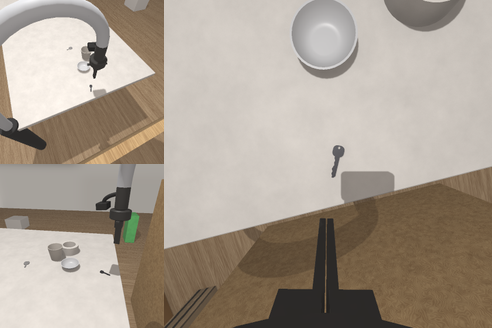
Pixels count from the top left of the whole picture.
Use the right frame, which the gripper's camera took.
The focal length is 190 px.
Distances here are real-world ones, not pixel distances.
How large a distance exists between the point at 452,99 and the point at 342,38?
0.610 ft

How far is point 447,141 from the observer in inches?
11.36

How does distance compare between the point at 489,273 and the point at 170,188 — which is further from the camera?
the point at 489,273

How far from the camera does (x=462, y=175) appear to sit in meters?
1.02

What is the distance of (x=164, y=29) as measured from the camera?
0.28 metres

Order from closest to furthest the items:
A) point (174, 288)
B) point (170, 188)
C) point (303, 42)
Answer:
point (303, 42) < point (170, 188) < point (174, 288)

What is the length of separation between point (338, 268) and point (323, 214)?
46.6 cm

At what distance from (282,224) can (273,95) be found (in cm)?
89.8

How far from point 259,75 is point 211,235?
0.901ft

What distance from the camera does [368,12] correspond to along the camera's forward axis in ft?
0.89

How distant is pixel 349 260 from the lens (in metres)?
0.58

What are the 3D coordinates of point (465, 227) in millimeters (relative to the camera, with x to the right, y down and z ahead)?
(432, 200, 589)

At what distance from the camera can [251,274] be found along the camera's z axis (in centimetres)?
64.8

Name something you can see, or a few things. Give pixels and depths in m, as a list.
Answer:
- key [337, 157]: 0.293 m

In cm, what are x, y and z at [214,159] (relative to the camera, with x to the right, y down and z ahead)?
(-18.3, -0.7, 30.2)

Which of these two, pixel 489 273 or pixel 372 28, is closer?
pixel 372 28

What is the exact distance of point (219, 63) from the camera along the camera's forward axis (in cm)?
28.5

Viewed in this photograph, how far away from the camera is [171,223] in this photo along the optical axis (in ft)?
1.04
